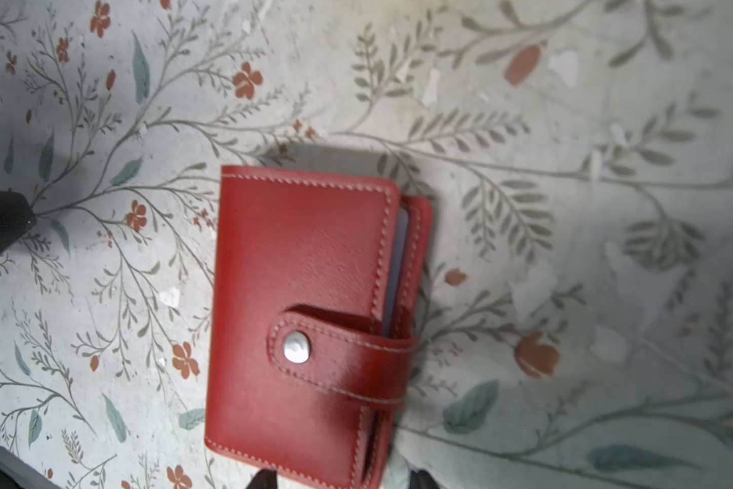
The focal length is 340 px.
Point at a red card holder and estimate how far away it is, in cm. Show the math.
Position in the image: (305, 243)
Opposite edges: (300, 481), (329, 174)
Apparent size = √((329 − 300)² + (481 − 174)²) = 308 px
Physical size ≈ 10.3 cm
Distance = focal length × physical size ÷ apparent size = 340 × 10.3 ÷ 308 = 11.4 cm
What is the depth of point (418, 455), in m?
0.123
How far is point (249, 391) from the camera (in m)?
0.129
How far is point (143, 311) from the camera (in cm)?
18.0
